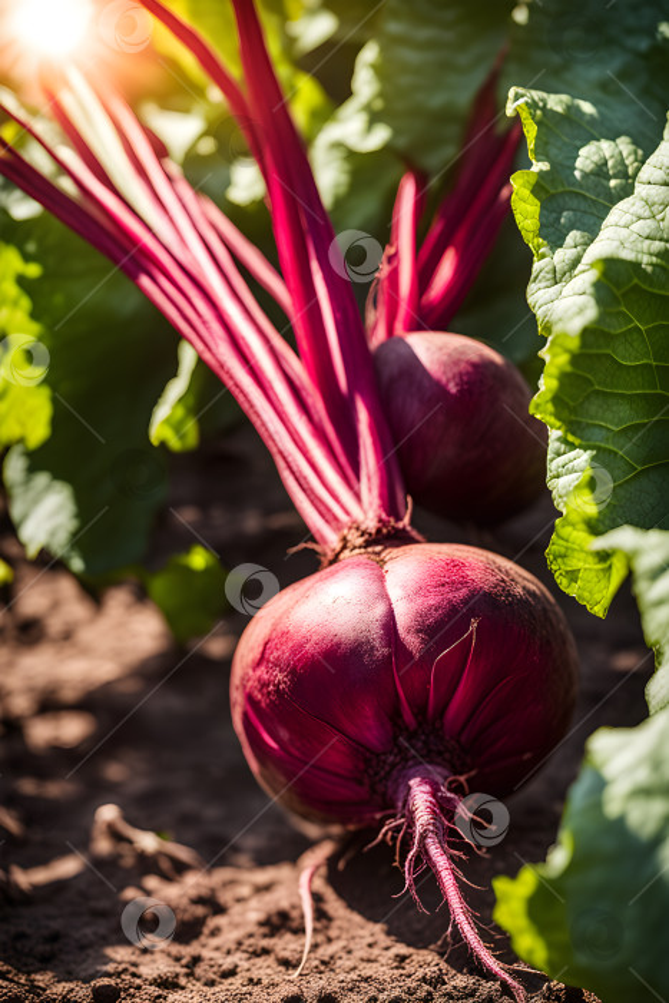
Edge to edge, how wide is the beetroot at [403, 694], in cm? about 8.7 cm
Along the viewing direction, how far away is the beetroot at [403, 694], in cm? about 31.3 cm
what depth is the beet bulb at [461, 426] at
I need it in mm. about 366 mm
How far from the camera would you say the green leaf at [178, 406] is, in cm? about 42.3 cm
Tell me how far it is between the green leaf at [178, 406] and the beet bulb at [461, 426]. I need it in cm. about 10.7 cm
